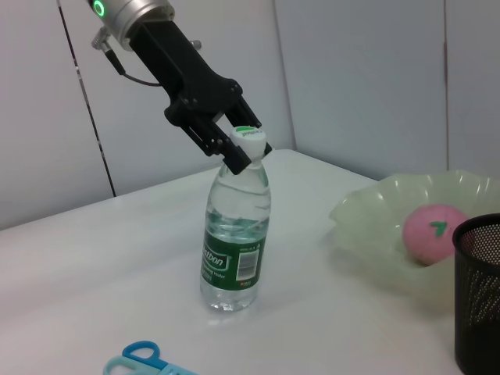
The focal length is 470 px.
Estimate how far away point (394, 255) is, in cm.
51.7
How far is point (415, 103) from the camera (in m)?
0.635
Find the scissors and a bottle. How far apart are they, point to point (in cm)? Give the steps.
Scissors: at (153, 362), depth ≈ 41.2 cm
Bottle: at (238, 207), depth ≈ 42.9 cm
Gap across the image ≈ 15.2 cm
Depth gap = 42.9 - 41.2 = 1.7 cm
Total distance = √(gap across the image² + depth gap²) = √(15.2² + 1.7²) = 15.3 cm
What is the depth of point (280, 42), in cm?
91.3
